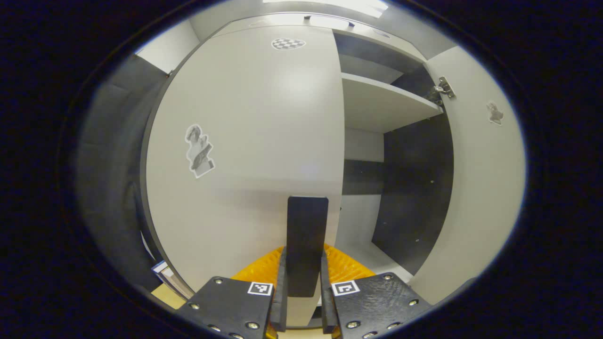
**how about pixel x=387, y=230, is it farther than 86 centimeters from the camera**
No.

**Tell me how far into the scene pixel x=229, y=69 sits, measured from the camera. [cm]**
13.7 centimeters, roughly.

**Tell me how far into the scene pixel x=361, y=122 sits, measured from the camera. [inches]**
Maybe 14.6 inches.

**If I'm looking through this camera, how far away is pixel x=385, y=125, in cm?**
Approximately 36.6 centimeters.

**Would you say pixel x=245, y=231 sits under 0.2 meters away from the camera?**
Yes.

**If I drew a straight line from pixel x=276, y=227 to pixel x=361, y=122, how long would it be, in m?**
I get 0.372 meters.

